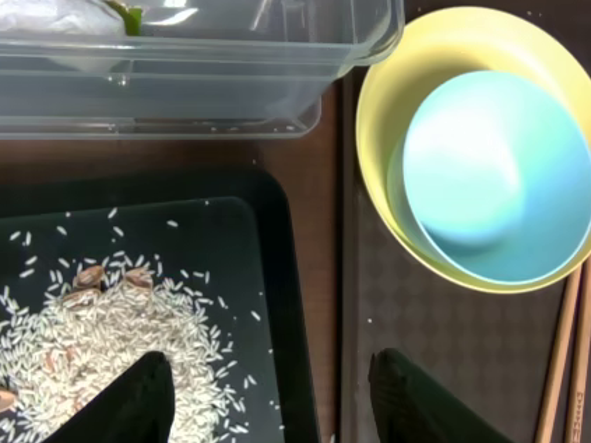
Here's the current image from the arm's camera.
Point [588, 440] is it farther from camera than point [210, 273]?
yes

Give me the depth of point [231, 173].
237 millimetres

Who's farther from the camera here, point [204, 52] or point [418, 7]?
point [418, 7]

What's the camera depth reading for point [241, 182]?
246 millimetres

Depth of point [499, 172] from the viewer?
308 millimetres

